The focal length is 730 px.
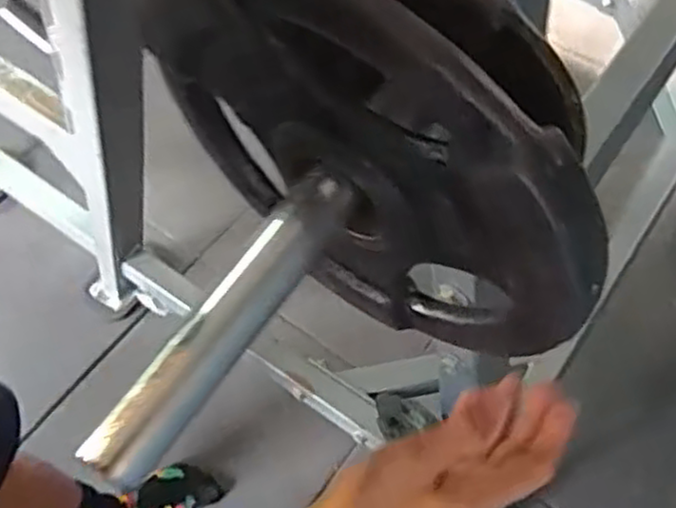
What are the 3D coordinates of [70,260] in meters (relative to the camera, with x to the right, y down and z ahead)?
(-0.525, 0.011, 1.475)

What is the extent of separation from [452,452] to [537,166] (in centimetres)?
19.3

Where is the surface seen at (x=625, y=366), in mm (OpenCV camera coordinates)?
(535, 210, 1352)

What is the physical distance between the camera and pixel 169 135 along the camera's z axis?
163.3 centimetres

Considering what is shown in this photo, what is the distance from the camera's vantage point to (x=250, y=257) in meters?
0.307

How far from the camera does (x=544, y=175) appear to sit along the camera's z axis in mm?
239

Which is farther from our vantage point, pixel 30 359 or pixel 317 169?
pixel 30 359

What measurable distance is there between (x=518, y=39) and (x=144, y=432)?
212 mm

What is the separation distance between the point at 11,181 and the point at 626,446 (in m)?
1.258

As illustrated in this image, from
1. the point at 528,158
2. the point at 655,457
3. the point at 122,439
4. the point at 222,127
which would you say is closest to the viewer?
the point at 528,158

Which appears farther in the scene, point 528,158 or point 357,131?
point 357,131

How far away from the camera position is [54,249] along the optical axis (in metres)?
1.493

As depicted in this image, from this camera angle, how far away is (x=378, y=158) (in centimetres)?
29.9

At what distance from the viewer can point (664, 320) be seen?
4.492 feet

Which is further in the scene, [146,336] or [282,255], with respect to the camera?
[146,336]

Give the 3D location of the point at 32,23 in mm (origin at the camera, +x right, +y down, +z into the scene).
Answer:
(-314, -238, 767)

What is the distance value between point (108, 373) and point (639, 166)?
1.153 metres

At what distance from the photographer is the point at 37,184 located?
1.429m

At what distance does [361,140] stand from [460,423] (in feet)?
0.566

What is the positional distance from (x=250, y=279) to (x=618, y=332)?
4.014ft

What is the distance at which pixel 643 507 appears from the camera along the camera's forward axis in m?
1.279

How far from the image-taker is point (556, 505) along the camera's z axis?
127.2 centimetres

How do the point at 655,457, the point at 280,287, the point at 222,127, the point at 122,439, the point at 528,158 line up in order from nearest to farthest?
1. the point at 528,158
2. the point at 122,439
3. the point at 280,287
4. the point at 222,127
5. the point at 655,457
